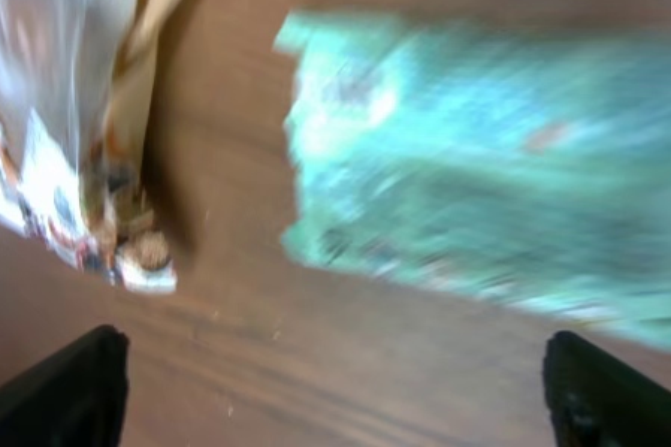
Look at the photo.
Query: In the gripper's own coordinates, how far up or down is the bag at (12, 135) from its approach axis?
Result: up 3 mm
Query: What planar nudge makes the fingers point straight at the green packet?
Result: right 53 mm and up 15 mm
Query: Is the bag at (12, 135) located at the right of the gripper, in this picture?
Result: no
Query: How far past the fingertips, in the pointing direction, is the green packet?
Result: 61 mm
